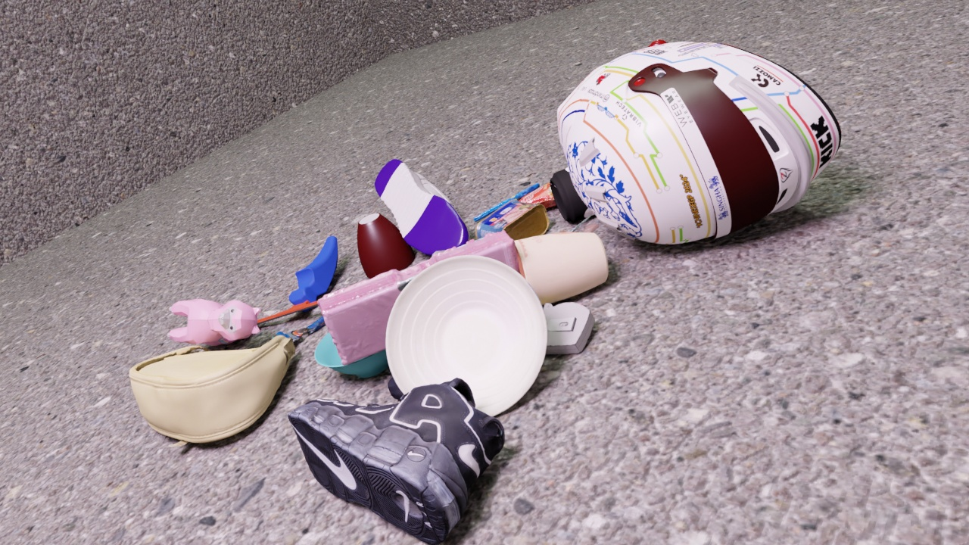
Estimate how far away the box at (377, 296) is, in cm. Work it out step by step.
Endpoints: (329, 333), (518, 255)
Physical size ≈ 24.5 cm
Size in pixels = √((518 - 329)² + (333 - 255)²) = 204 px
Focal length ≈ 690 px
Depth = focal length × physical size / size in pixels = 690 × 24.5 / 204 = 82.9 cm
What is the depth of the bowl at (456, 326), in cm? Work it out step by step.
Endpoints: (386, 335), (547, 335)
Physical size ≈ 17.5 cm
Size in pixels = 547 - 386 = 161 px
Depth = focal length × physical size / size in pixels = 690 × 17.5 / 161 = 75.0 cm
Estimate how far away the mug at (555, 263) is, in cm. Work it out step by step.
Endpoints: (520, 273), (606, 254)
Physical size ≈ 10.9 cm
Size in pixels = √((606 - 520)² + (273 - 254)²) = 88 px
Depth = focal length × physical size / size in pixels = 690 × 10.9 / 88 = 85.5 cm
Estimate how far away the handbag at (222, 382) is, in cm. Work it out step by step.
Endpoints: (128, 375), (293, 355)
Physical size ≈ 22.1 cm
Size in pixels = √((293 - 128)² + (375 - 355)²) = 166 px
Depth = focal length × physical size / size in pixels = 690 × 22.1 / 166 = 91.9 cm
